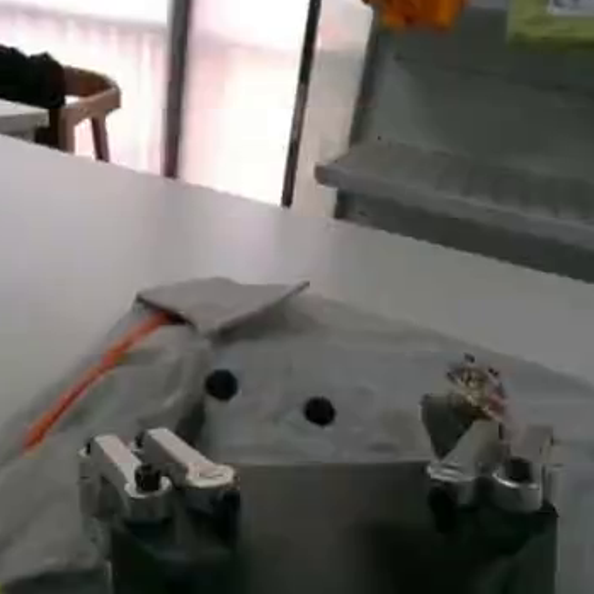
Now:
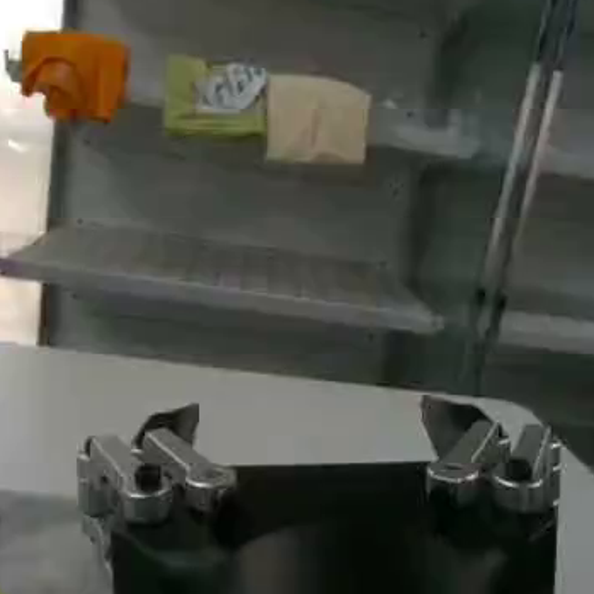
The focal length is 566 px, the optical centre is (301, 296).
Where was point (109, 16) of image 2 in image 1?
out of view
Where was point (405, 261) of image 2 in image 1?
out of view
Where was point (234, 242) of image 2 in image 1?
[538, 172]
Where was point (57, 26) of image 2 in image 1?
out of view
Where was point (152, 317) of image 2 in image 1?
[438, 244]
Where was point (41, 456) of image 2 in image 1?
[466, 335]
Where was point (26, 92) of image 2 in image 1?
out of view
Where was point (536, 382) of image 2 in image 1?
out of view
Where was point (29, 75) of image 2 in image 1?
out of view
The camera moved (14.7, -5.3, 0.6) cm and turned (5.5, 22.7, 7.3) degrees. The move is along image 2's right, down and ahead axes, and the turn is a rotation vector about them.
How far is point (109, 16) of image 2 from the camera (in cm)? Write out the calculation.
In image 1: out of view, so can't triangulate
Estimated depth ~ 135.0 cm
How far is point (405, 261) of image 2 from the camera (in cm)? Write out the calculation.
In image 1: out of view, so can't triangulate
Estimated depth ~ 150.4 cm
